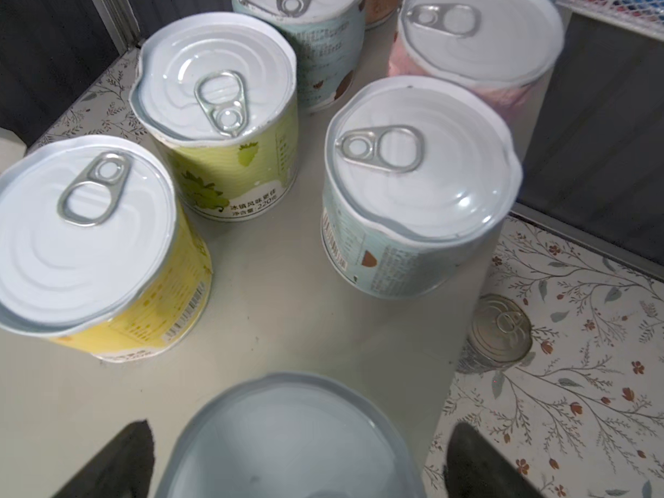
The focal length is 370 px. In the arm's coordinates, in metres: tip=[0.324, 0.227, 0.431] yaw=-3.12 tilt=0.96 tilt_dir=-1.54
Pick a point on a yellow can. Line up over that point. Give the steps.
Yellow can: at (88, 266)
Spot straight below the gripper: (296, 443)
Error right in the image ~ -0.071 m
Error up in the image ~ 0.051 m
Image right, in the arm's axes = (cos(yaw), sin(yaw)) = (cos(-3.12), sin(-3.12)) = (-1.000, -0.022)
Image up, in the arm's axes = (-sin(yaw), cos(yaw)) = (0.022, -1.000)
Move = error right * image right + error up * image up = -0.071 * (-1.000, -0.022) + 0.051 * (0.022, -1.000) = (0.072, -0.049) m
Goal = tip + move = (0.324, 0.227) + (0.072, -0.049) = (0.396, 0.178) m
Distance to move = sqrt(0.072**2 + (-0.049)**2) = 0.087 m
Lined up to begin with (within 0.02 m)? 0.087 >= 0.02, so no
